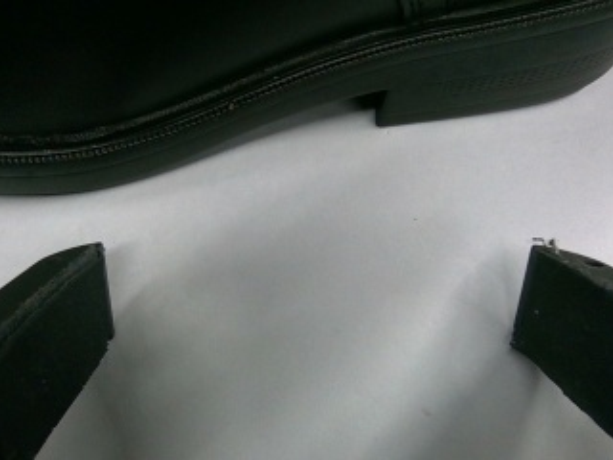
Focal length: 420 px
- the shoe at 253,87 → the surface at 525,133 length: 8.7 cm
- camera depth of the surface at 194,98: 10.3 cm
- the surface at 294,340 compared to the surface at 525,133, nearer: The surface at 294,340
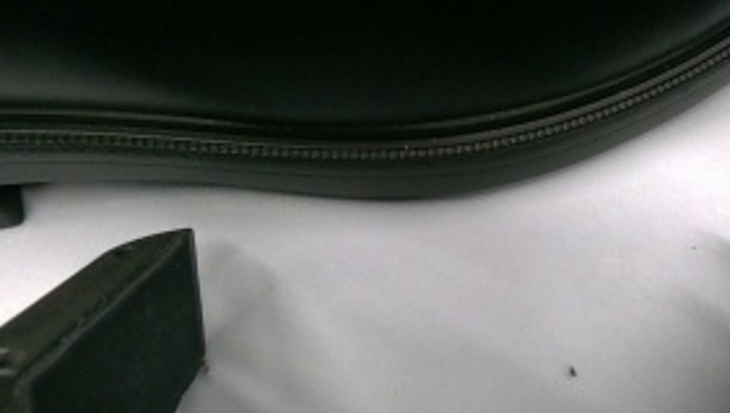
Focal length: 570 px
- the surface at 281,110 → the surface at 416,380 length: 6.3 cm
- camera depth of the worktop at 492,287: 12.6 cm
- the surface at 315,216 compared to the surface at 45,19, nearer: The surface at 45,19
